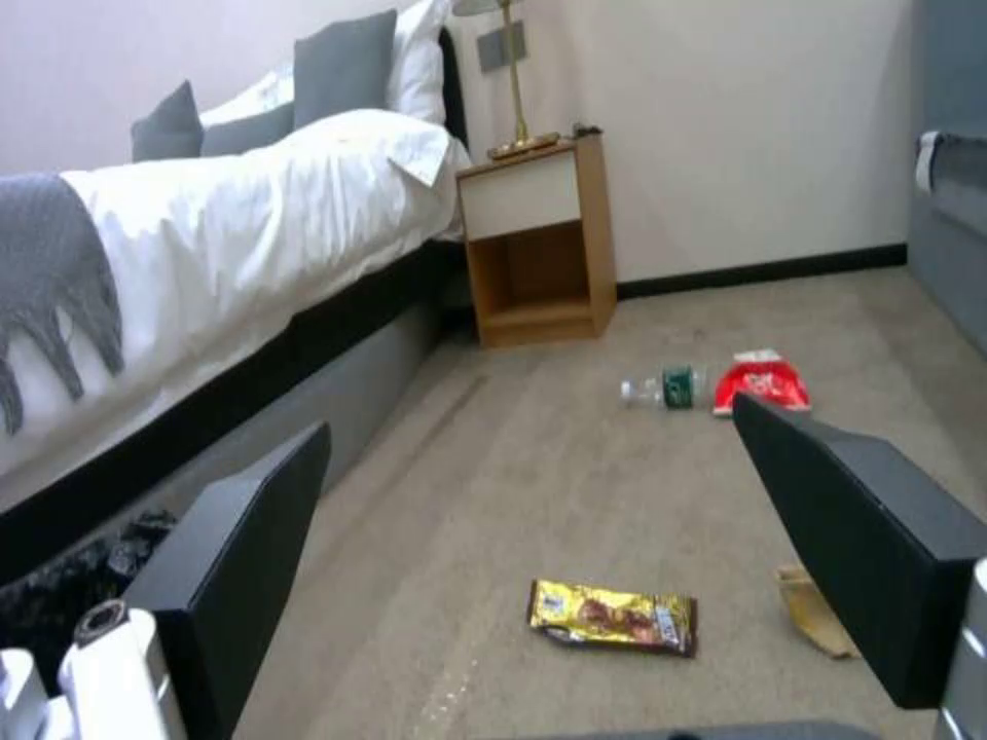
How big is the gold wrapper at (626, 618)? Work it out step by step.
Physical span ~ 20.1 cm
Opposite edges: (528, 607), (696, 627)
Apparent span = sqrt((696 - 528)**2 + (627 - 607)**2) = 169 px
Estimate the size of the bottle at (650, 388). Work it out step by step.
Physical span ~ 17.4 cm
Opposite edges: (620, 391), (706, 385)
Apparent span = sqrt((706 - 620)**2 + (391 - 385)**2) = 86 px
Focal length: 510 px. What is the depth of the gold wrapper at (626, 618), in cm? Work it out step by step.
Distance from the camera = focal length * physical span / apparent span = 510 * 20.1 / 169 = 60.7 cm
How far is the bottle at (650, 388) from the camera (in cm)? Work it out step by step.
Distance from the camera = focal length * physical span / apparent span = 510 * 17.4 / 86 = 103.2 cm
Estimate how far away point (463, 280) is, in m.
1.98
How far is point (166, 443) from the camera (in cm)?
79.3
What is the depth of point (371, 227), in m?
1.21
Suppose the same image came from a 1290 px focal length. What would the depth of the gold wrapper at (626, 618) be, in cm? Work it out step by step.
Distance from the camera = focal length * physical span / apparent span = 1290 * 20.1 / 169 = 153.4 cm
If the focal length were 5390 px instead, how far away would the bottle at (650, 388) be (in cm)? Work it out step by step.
Distance from the camera = focal length * physical span / apparent span = 5390 * 17.4 / 86 = 1090.5 cm
